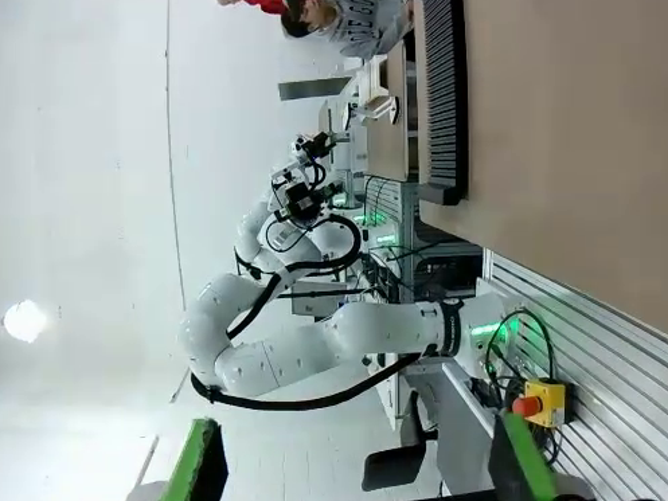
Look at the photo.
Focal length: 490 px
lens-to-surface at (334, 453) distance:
3.9 m
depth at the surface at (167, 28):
4.8 m
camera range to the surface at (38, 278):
5.1 m
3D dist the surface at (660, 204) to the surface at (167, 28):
5.4 m
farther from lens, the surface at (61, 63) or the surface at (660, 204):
the surface at (61, 63)
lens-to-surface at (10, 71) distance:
4.4 m
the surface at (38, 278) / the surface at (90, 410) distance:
1.8 m
